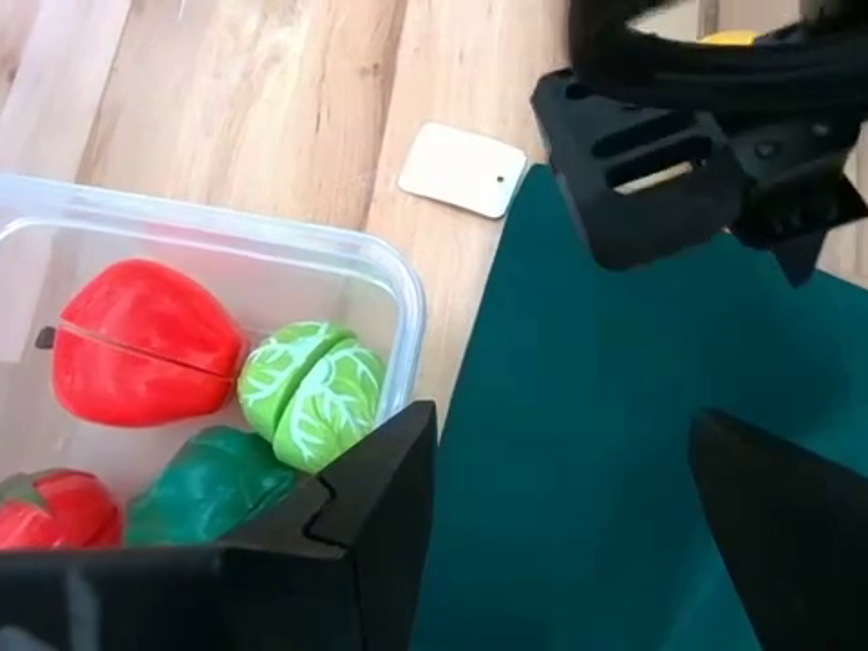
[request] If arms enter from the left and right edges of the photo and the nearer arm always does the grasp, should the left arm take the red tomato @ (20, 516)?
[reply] yes
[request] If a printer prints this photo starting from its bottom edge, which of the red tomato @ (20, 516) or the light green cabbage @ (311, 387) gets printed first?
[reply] the red tomato
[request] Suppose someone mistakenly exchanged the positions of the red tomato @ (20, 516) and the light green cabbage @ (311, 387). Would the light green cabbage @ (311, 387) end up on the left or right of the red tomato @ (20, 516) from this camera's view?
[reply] left
